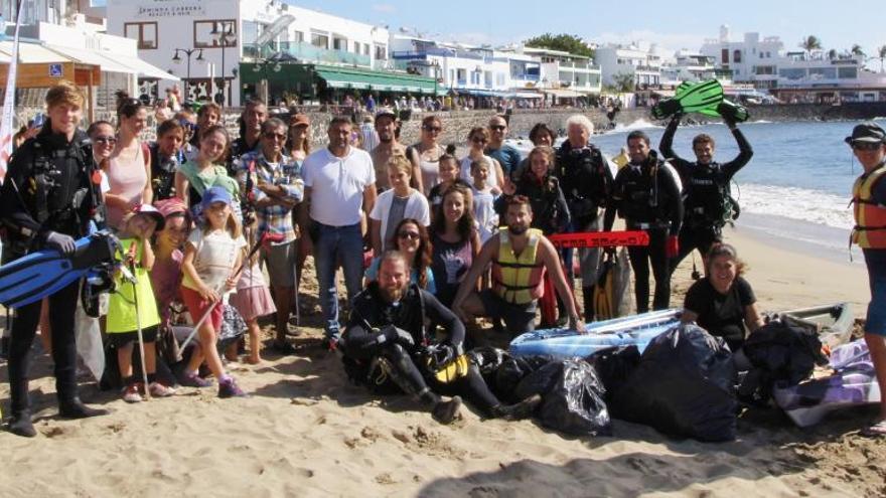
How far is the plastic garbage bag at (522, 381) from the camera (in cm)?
569.9
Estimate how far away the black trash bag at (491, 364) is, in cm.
583.6
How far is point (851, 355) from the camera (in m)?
5.81
